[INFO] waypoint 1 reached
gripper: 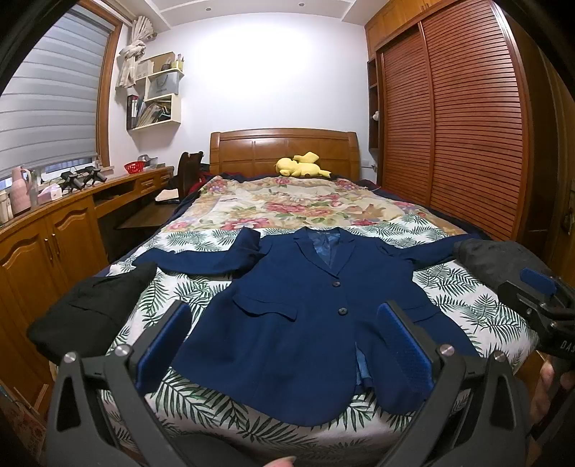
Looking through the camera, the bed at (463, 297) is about 40.6 cm away.
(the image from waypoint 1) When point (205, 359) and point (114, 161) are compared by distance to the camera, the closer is point (205, 359).
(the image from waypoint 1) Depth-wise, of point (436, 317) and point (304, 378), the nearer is point (304, 378).
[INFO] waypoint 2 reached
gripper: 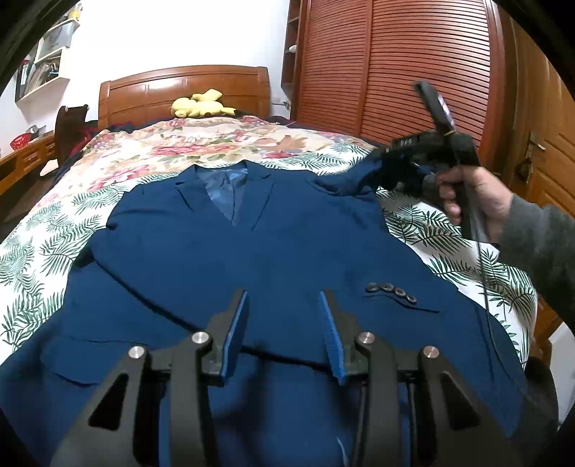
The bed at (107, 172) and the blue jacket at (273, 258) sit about 72.4 cm from each other.
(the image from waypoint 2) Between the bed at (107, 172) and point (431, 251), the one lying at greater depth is the bed at (107, 172).
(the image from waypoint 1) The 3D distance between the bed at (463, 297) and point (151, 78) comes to 272.8 cm.
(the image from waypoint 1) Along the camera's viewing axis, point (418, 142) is 122.0 cm out.
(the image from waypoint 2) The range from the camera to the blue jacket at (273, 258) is 25.0 cm.
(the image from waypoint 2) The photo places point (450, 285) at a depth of 21.1 cm.
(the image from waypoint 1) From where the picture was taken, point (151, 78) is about 145.7 cm away.
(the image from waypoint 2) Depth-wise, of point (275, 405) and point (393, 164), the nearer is point (275, 405).
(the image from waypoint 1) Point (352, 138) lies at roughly 204.7 cm from the camera.
